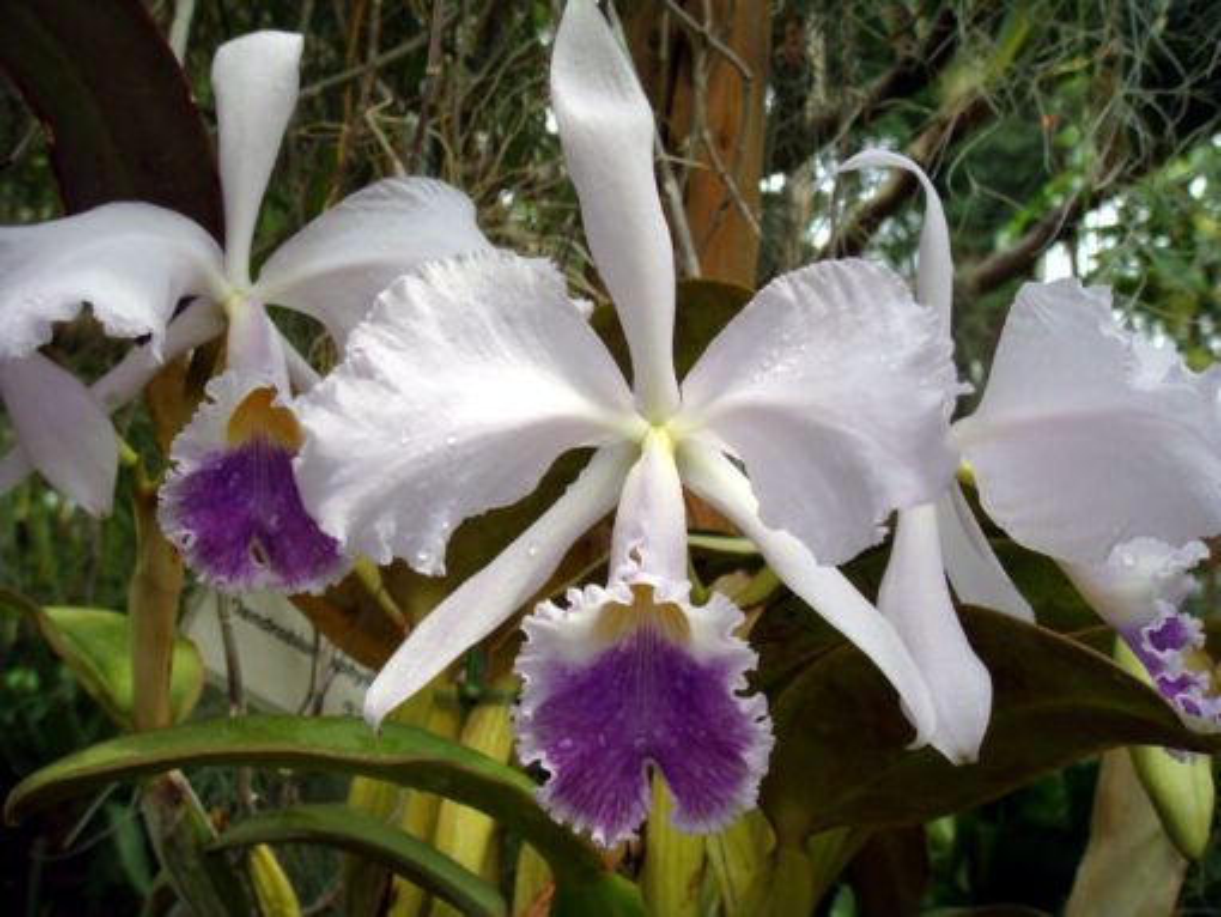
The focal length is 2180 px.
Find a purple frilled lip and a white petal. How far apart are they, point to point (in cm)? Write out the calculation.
Purple frilled lip: pixel (640, 712), depth: about 42.2 cm
White petal: pixel (453, 405), depth: about 42.0 cm
Gap across the image: about 6.9 cm
Depth gap = 42.2 - 42.0 = 0.2 cm
Total distance = sqrt(gap across the image^2 + depth gap^2) = sqrt(6.9^2 + 0.2^2) = 6.9 cm
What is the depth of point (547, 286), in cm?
42.5
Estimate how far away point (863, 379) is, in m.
0.41
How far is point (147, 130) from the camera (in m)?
0.53
